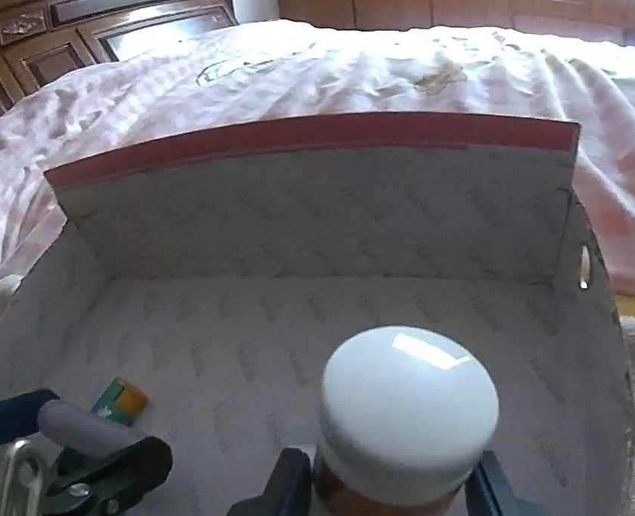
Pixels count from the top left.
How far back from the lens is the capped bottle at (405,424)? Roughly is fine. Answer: Approximately 0.08 m.
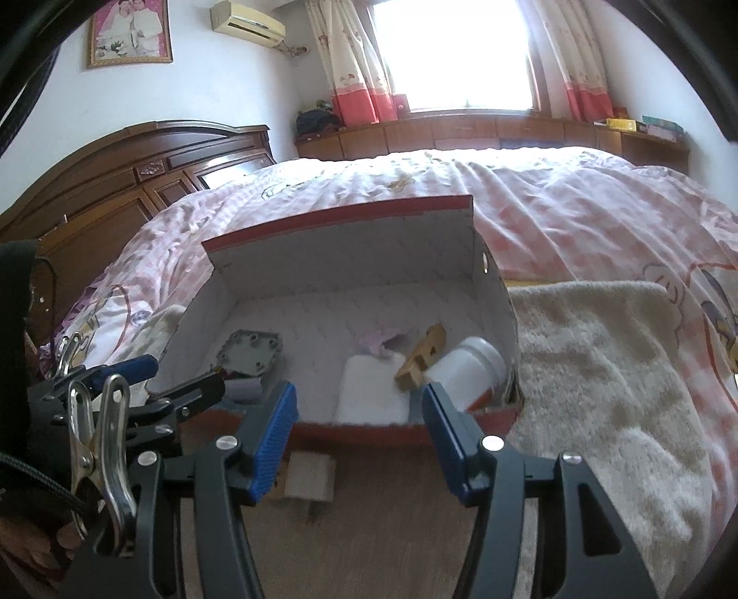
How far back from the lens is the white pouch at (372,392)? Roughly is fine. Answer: Approximately 0.16 m.
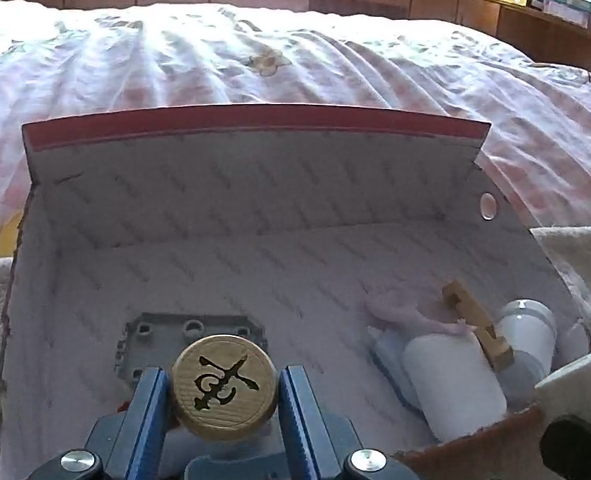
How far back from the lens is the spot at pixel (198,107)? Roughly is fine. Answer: Approximately 0.20 m.
